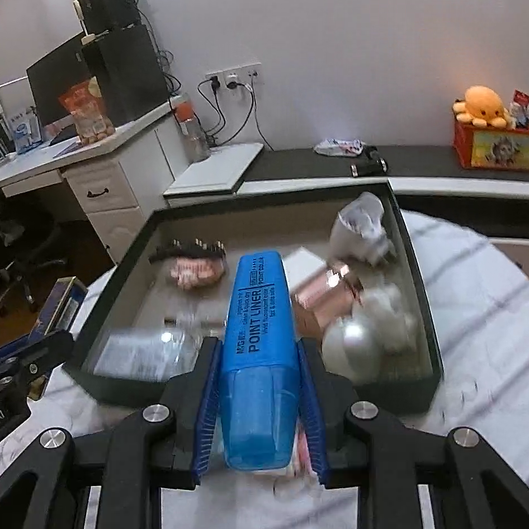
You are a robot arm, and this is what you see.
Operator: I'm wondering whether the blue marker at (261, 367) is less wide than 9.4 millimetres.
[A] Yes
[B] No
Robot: B
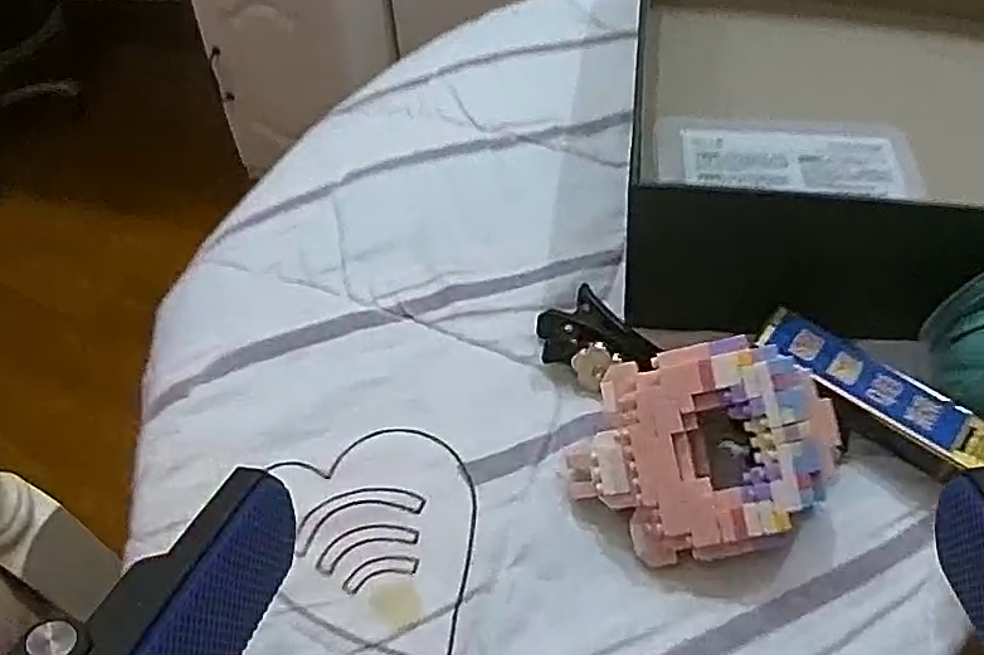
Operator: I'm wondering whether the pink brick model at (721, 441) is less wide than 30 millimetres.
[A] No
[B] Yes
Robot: A
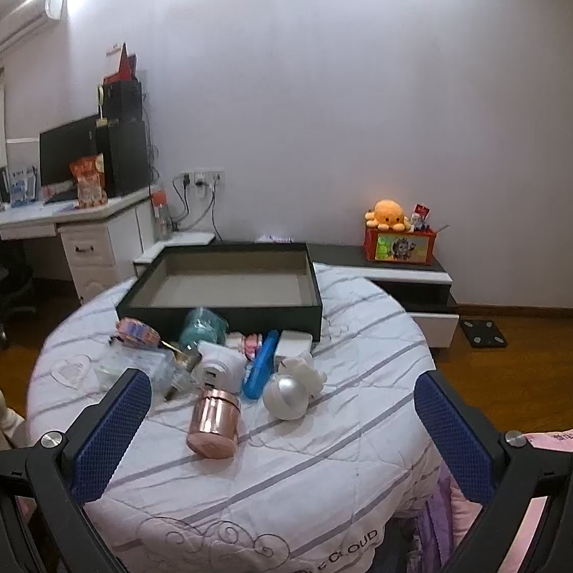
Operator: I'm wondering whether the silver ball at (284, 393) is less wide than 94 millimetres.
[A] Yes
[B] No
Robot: A
